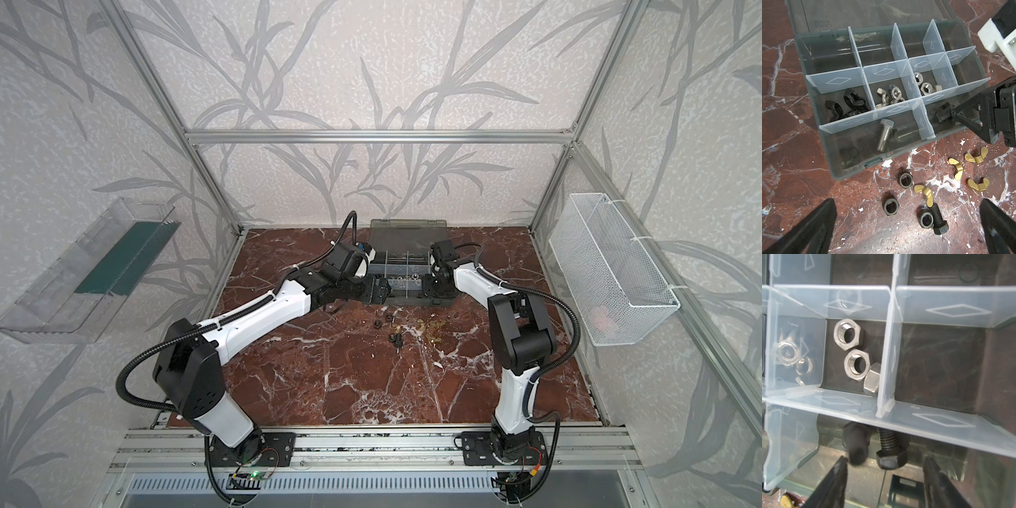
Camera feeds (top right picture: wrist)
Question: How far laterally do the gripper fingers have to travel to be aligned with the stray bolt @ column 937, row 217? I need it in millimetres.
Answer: Right by 49 mm.

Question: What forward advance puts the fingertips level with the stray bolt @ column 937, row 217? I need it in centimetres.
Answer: 8.7 cm.

